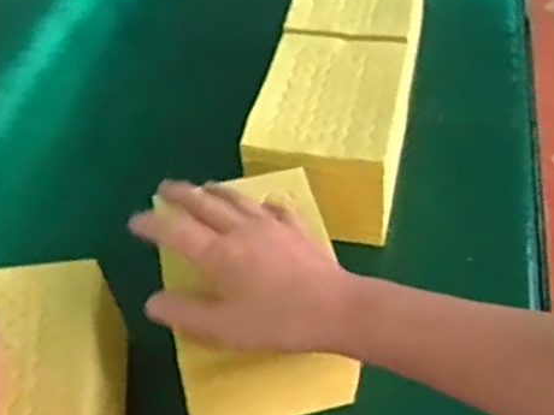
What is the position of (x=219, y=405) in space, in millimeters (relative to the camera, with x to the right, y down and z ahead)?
(-42, 145, 539)

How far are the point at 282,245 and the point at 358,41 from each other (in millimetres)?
302

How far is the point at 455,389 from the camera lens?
38.5 centimetres

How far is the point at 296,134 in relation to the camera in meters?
0.616

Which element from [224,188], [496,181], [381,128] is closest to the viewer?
[224,188]

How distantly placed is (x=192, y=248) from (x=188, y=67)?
97.9cm

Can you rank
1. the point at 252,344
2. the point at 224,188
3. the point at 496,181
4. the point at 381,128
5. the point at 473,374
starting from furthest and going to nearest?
1. the point at 496,181
2. the point at 381,128
3. the point at 224,188
4. the point at 252,344
5. the point at 473,374

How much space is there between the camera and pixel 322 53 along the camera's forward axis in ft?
2.256

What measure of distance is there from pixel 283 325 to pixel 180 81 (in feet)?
3.476

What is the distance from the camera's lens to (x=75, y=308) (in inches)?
19.61

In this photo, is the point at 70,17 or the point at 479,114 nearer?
the point at 479,114

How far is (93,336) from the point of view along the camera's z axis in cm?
49.3

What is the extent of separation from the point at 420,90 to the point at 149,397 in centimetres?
44.0

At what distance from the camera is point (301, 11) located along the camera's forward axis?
0.742 m

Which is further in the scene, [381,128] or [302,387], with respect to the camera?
[381,128]

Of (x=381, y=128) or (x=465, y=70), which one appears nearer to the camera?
(x=381, y=128)

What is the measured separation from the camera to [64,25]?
4.755ft

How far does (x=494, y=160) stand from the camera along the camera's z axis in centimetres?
78.9

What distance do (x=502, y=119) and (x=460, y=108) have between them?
0.171 ft

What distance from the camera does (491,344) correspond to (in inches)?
14.53

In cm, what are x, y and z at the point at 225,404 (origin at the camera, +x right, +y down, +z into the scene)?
(-3.8, 14.5, 53.9)

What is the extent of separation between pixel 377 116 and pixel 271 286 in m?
0.251

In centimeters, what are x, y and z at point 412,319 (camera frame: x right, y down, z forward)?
(7.1, 5.9, 38.7)
